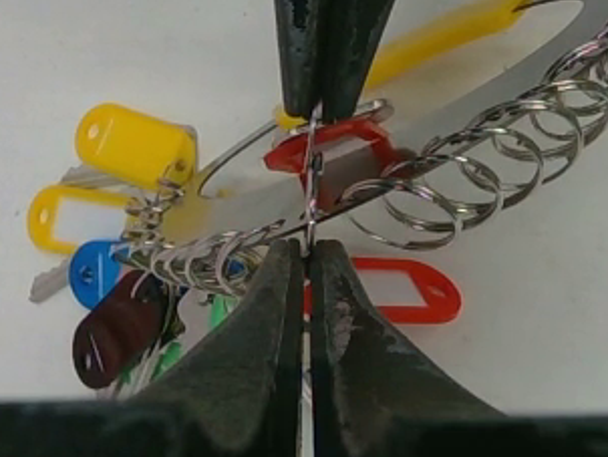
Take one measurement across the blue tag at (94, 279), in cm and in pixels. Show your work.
Actual span: about 2.1 cm
Edge pixels: (94, 240), (94, 305)
Apparent span = 305 - 240 = 65 px
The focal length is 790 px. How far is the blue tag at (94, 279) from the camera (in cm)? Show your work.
Depth = focal length * actual span / apparent span = 790 * 2.1 / 65 = 25.5 cm
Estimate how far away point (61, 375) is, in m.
0.247
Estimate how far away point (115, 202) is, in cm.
24.9
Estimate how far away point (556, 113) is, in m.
0.131
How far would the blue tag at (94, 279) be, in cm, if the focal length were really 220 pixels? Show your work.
Depth = focal length * actual span / apparent span = 220 * 2.1 / 65 = 7.1 cm
